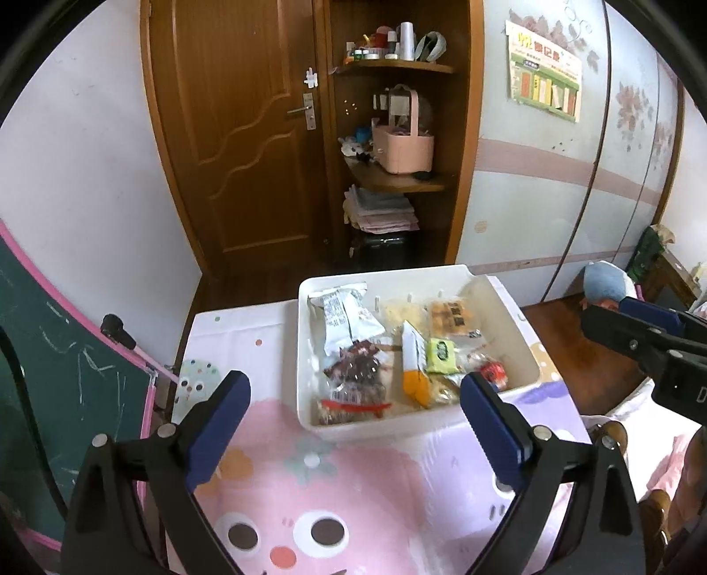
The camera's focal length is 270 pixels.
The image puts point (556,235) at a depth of 1.002 m.
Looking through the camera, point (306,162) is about 1.229 m away.
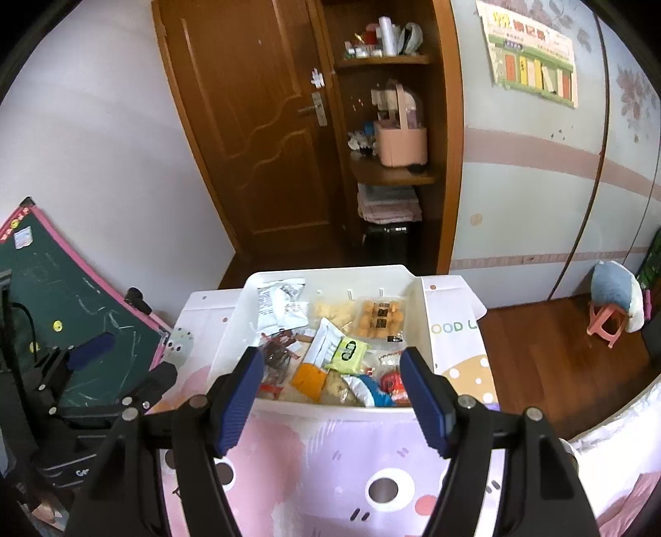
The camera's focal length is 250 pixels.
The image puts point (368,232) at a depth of 1.146 m.
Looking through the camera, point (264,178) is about 1.366 m away.
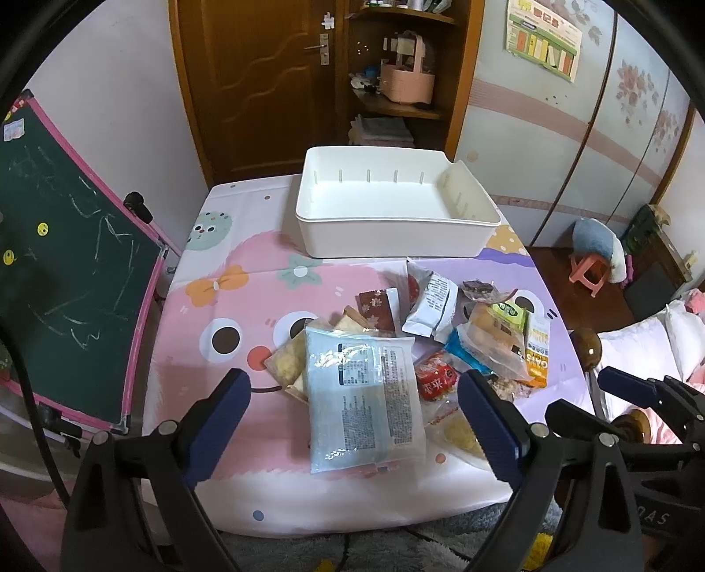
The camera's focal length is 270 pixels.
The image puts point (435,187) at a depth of 0.552 m.
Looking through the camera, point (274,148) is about 1.390 m away.
